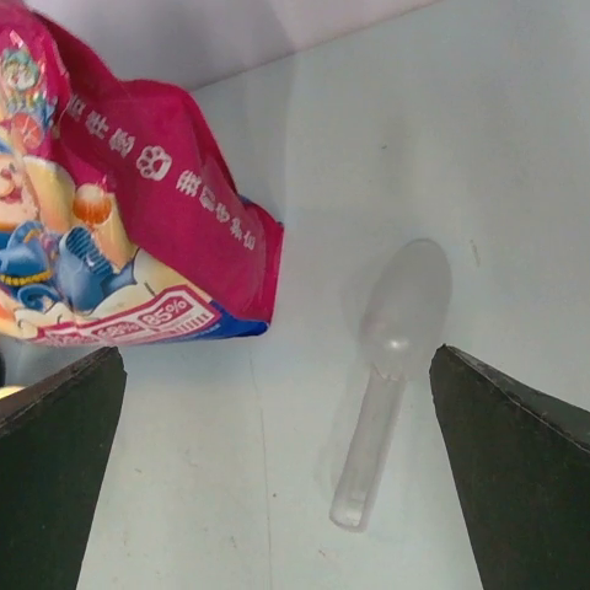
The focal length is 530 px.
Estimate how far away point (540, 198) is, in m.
0.420
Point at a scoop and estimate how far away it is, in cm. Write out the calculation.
Location: (402, 322)
Opposite edges: (334, 522), (432, 241)
Apparent size = √((432 − 334)² + (522 − 241)²) = 298 px
Real size ≈ 23.3 cm
Distance from the camera = focal length × real size / apparent size = 530 × 23.3 / 298 = 41.4 cm
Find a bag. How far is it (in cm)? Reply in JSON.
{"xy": [26, 172], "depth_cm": 31.9}
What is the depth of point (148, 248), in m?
0.368
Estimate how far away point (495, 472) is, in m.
0.106
